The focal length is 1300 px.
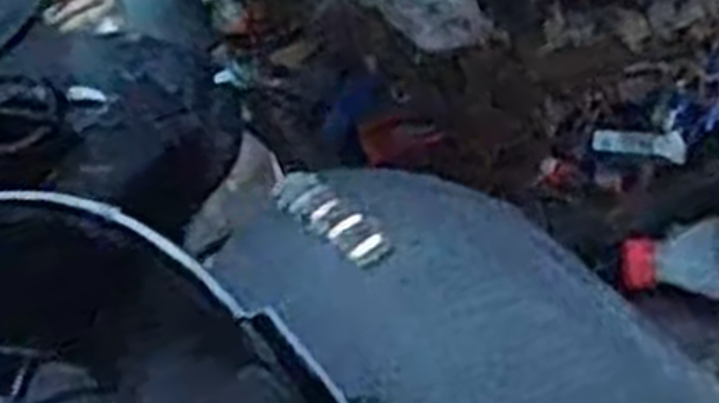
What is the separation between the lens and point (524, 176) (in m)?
0.79

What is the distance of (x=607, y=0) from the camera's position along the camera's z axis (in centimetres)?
58.7

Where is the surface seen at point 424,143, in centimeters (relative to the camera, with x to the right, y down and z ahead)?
(4.1, -3.7, 81.5)

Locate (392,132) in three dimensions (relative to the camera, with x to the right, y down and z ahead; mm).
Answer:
(21, -43, 820)

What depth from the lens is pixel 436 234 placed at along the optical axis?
42.2 centimetres

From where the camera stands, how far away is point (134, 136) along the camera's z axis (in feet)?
2.73

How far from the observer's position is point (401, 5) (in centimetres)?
55.8

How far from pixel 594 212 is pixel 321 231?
17.42 inches

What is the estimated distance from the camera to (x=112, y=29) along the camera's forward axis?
37.51 inches

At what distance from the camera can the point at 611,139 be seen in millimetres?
827

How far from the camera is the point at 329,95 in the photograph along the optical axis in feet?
2.69

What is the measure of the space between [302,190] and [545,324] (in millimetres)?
94

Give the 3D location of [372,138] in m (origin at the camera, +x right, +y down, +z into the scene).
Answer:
(0.008, -0.041, 0.828)

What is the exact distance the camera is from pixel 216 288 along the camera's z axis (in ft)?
1.33
